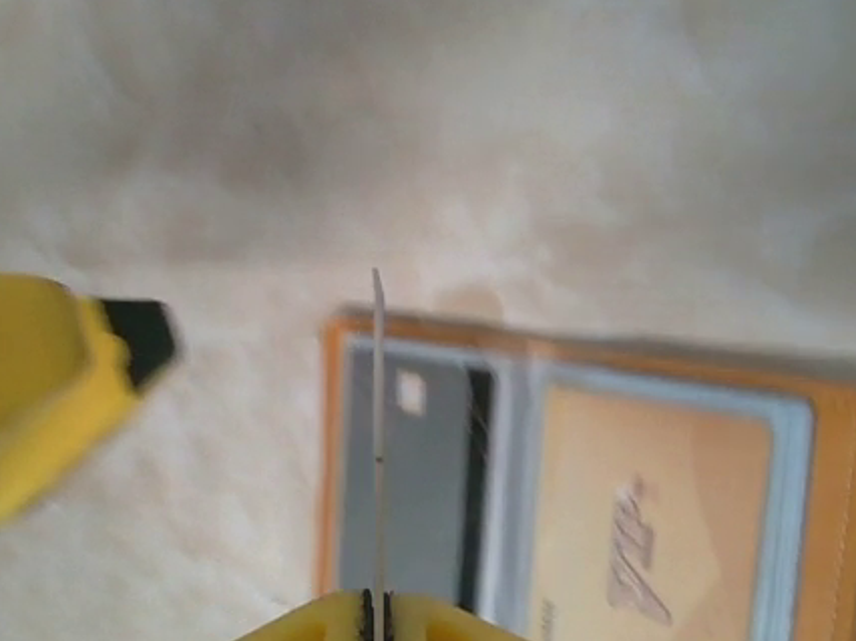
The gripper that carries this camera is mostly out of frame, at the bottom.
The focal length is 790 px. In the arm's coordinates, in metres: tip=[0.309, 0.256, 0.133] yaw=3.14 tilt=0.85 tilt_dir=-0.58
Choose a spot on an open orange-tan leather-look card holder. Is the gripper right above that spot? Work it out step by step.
Open orange-tan leather-look card holder: at (834, 493)
Where the gripper would land: (724, 489)
Gap right in the picture ≈ 0.021 m
Gap up in the picture ≈ 0.002 m
Picture right, in the arm's axes = (cos(yaw), sin(yaw)) = (cos(3.14), sin(3.14)) = (-1.000, 0.002)
Picture up, in the arm's axes = (-sin(yaw), cos(yaw)) = (-0.002, -1.000)
Move = gap right * picture right + gap up * picture up = 0.021 * (-1.000, 0.002) + 0.002 * (-0.002, -1.000) = (-0.021, -0.002) m
New position = tip + move = (0.309, 0.256) + (-0.021, -0.002) = (0.288, 0.254) m
Distance to move = sqrt((-0.021)^2 + (-0.002)^2) = 0.021 m
Lined up (within 0.02 m)? 0.021 >= 0.02, so no
